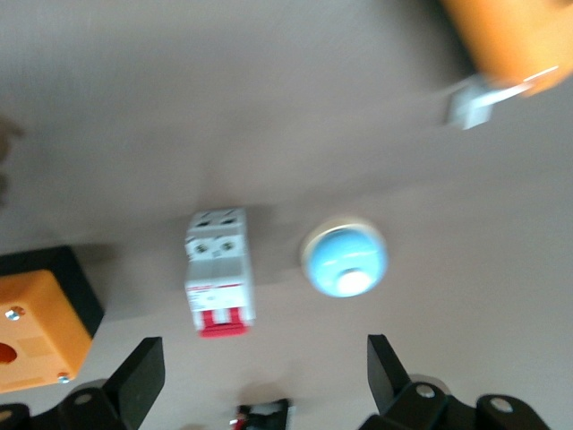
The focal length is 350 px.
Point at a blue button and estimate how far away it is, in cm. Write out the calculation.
Pixel: (345, 259)
Opposite edges: (332, 220), (357, 294)
Apparent span = sqrt((357 - 332)^2 + (294 - 220)^2) = 78 px
Real span: about 6.1 cm
Depth = focal length * real span / apparent span = 350 * 6.1 / 78 = 27.4 cm
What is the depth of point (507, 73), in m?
0.18
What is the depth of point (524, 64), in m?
0.17
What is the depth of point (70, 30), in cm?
19.8
